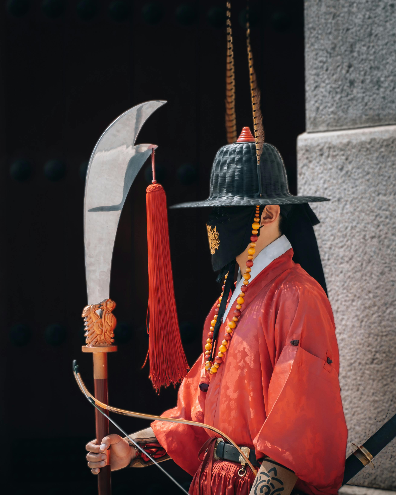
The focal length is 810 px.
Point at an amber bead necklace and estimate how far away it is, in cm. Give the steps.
Position in the image: (236, 313)
Edge pixels: (209, 372), (258, 206)
Span in the image = sqrt((258 - 209)**2 + (372 - 206)**2) = 173 px
Real span ~ 29.1 cm
Depth = focal length * real span / span in the image = 810 * 29.1 / 173 = 136.2 cm
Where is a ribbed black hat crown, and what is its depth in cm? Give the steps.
Position in the image: (245, 178)
Edge pixels: (173, 206), (325, 199)
Span in the image = sqrt((325 - 173)**2 + (206 - 199)**2) = 152 px
Real span ~ 25.2 cm
Depth = focal length * real span / span in the image = 810 * 25.2 / 152 = 134.3 cm
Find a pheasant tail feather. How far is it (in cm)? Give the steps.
Position in the image: (255, 101)
Edge pixels: (247, 21), (259, 187)
Span in the image = sqrt((259 - 247)**2 + (187 - 21)**2) = 166 px
Real span ~ 26.4 cm
Depth = focal length * real span / span in the image = 810 * 26.4 / 166 = 128.8 cm
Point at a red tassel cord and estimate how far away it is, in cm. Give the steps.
Position in the image: (162, 296)
Edge pixels: (153, 180), (166, 385)
Span in the image = sqrt((166 - 153)**2 + (385 - 180)**2) = 205 px
Real span ~ 35.9 cm
Depth = focal length * real span / span in the image = 810 * 35.9 / 205 = 141.8 cm
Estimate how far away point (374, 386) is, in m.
1.53
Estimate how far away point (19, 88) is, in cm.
172.3
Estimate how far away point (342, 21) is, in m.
1.55
